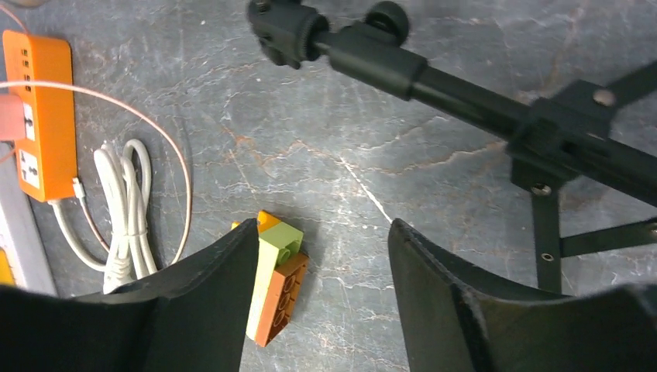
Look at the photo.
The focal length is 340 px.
Operator: Does reaching the white power strip located at (21, 246) mean moving the hand left or right?
Robot: left
Operator: Work out how far left or right the short orange plastic power strip located at (37, 54) is from the claw. Use cm. Roughly is fine. Spell it out.
Robot: twenty-five centimetres to the left
Operator: 30 centimetres forward along the gripper axis — would that still leave it short of the short orange plastic power strip located at (37, 54)? (yes/no)
Robot: no
Operator: What forward distance along the gripper's pointing direction separates the fingertips from the white power strip located at (21, 246)? Use cm. Roughly is fine. Spell it out.
Robot: twelve centimetres
